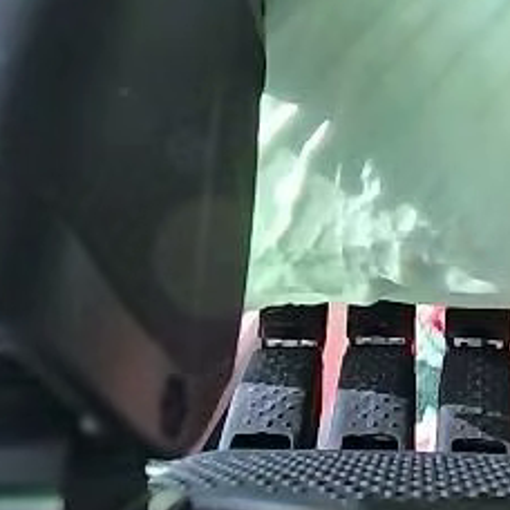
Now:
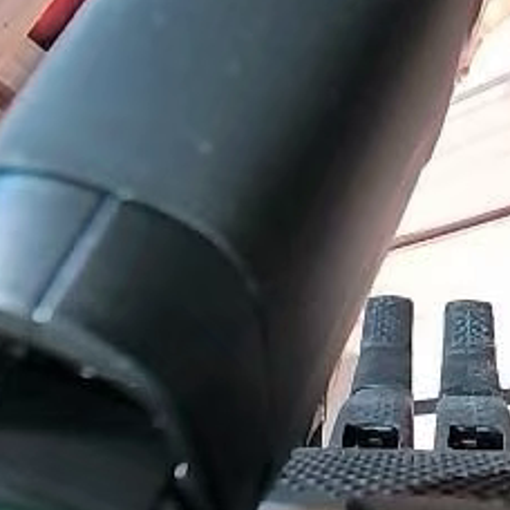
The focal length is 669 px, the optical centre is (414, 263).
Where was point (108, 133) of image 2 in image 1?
moved
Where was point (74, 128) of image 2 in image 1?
moved
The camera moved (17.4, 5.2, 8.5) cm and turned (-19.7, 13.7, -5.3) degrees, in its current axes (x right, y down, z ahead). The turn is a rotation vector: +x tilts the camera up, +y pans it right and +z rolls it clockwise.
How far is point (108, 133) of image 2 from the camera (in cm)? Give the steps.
Same point in image 1: it moved, so can't triangulate
Depth by eye ~ 5.2 cm
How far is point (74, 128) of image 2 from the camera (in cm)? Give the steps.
Same point in image 1: it moved, so can't triangulate
Depth by eye ~ 5.1 cm
